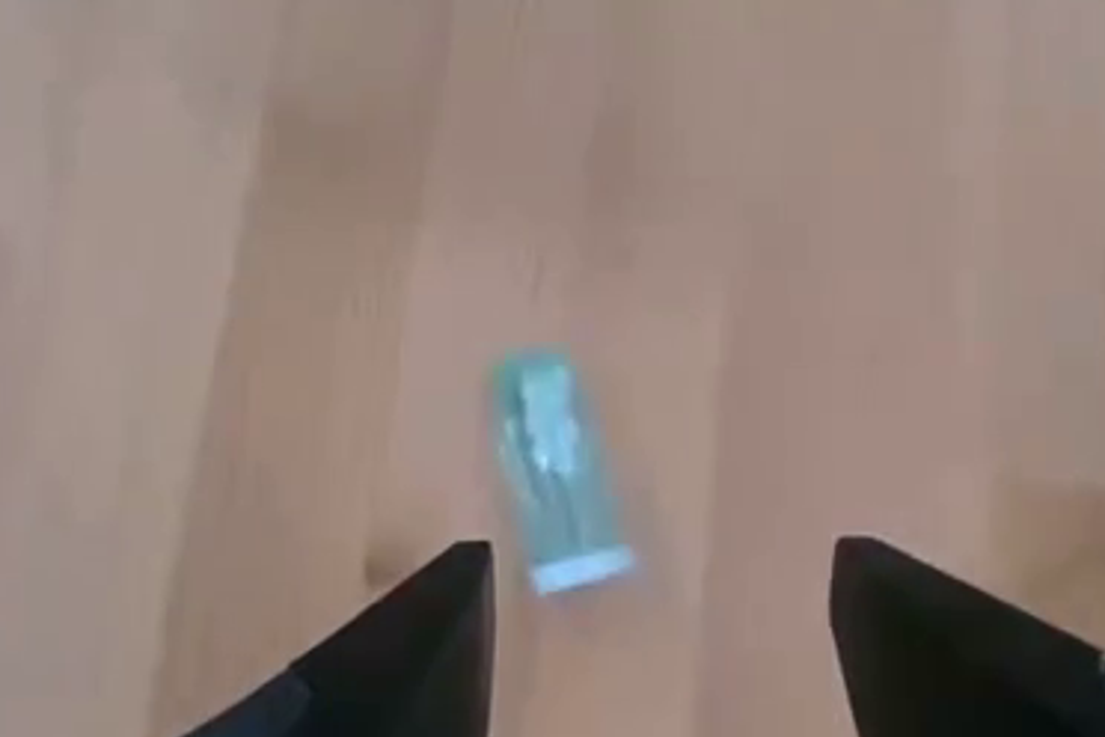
**Question:** How much distance separates the camera from the small green bottle at (551, 453)?
a) 15.5 centimetres b) 87.8 centimetres c) 49.3 centimetres d) 27.7 centimetres
**Answer:** d

**Question:** gripper aperture needed for the small green bottle at (551, 453)?
a) 0.8 centimetres b) 1.5 centimetres c) 2.8 centimetres d) 5.5 centimetres
**Answer:** c

**Question:** I need the length of the small green bottle at (551, 453).
a) 6.9 centimetres b) 3.7 centimetres
**Answer:** a

